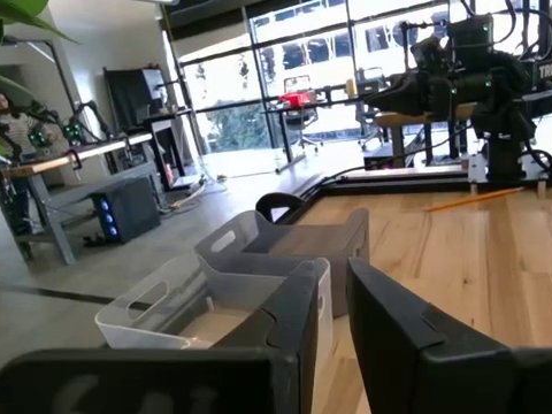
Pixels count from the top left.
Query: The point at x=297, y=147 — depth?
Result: roughly 472.9 centimeters
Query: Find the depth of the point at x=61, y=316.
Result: roughly 235.1 centimeters
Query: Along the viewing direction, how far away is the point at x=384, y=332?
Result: roughly 7.2 centimeters
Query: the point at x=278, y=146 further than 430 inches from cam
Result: no
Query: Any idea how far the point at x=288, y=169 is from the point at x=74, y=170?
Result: roughly 236.2 centimeters
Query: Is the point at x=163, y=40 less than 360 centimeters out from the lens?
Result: no
